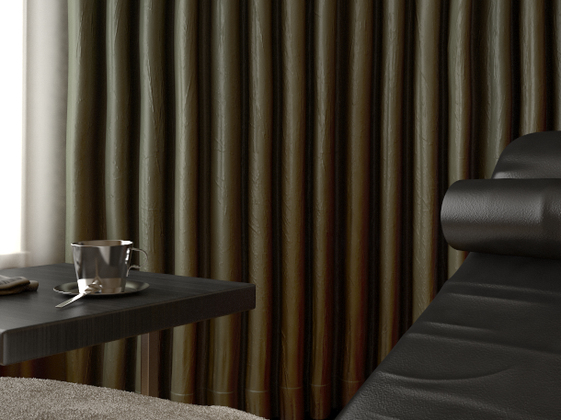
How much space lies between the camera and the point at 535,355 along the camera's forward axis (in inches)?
47.0

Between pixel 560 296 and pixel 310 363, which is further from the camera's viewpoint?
pixel 310 363

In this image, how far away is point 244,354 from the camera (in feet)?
7.50

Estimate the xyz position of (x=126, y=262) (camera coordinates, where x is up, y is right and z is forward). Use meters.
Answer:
(-0.08, -0.25, 1.33)

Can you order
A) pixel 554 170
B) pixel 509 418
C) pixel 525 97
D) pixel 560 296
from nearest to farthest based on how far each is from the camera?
1. pixel 509 418
2. pixel 560 296
3. pixel 554 170
4. pixel 525 97

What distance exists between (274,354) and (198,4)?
995 mm

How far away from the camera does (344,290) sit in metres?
2.33

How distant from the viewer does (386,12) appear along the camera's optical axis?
2.25 m

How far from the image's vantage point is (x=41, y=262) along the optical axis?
2283 mm

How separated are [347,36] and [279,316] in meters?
0.82

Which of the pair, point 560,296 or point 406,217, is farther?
point 406,217

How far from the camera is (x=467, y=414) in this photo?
1148 mm

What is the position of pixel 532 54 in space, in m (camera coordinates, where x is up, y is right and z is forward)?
(0.43, 0.70, 2.19)

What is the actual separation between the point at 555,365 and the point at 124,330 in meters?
0.62

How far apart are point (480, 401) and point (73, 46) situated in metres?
1.54

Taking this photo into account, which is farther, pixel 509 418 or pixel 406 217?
pixel 406 217

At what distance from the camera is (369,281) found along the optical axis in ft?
7.66

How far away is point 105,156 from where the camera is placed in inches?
89.2

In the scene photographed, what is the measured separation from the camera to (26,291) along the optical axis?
135 centimetres

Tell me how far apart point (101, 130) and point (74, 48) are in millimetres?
236

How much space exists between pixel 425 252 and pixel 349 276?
22 centimetres

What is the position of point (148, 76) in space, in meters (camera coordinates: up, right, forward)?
(0.36, -0.35, 2.19)

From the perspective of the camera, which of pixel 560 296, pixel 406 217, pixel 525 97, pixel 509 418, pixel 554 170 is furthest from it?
pixel 406 217
